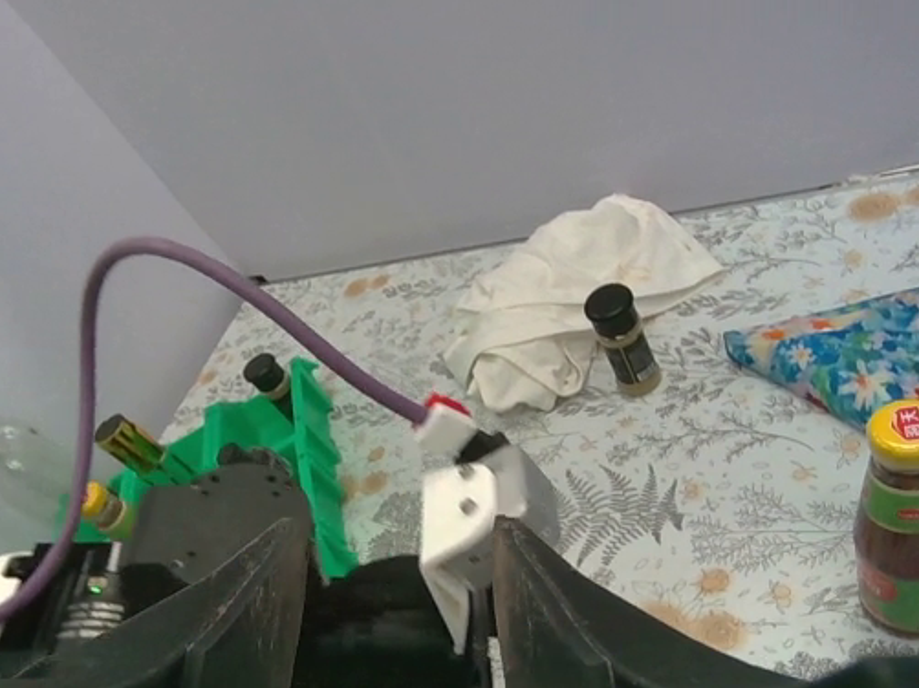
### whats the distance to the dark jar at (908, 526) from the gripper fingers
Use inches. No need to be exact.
13

